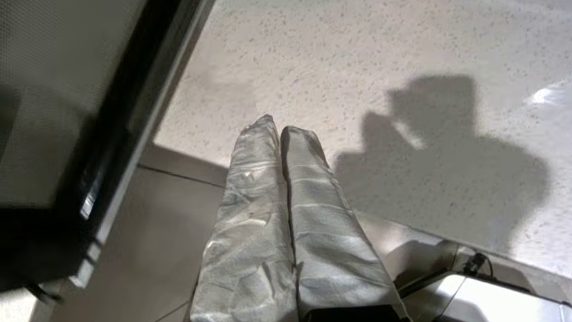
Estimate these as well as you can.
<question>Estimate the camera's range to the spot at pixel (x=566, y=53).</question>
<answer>426 mm</answer>
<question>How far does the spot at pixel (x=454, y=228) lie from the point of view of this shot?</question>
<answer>418 mm</answer>
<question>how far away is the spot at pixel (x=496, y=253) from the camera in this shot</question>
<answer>413 mm</answer>
